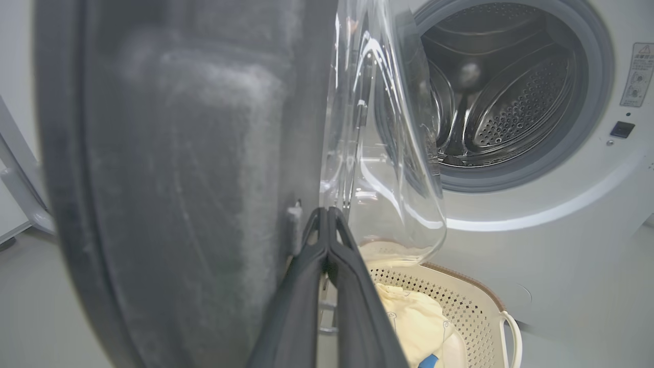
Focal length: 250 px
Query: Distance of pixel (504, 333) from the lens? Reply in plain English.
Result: Approximately 41.2 cm.
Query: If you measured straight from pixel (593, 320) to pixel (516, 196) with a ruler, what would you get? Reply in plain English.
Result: 45.4 cm
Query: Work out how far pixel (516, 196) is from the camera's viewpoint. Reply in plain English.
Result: The camera is 43.4 cm from pixel (516, 196).
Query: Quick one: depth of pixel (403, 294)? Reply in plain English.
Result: 49.3 cm from the camera.
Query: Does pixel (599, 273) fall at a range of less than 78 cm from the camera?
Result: Yes
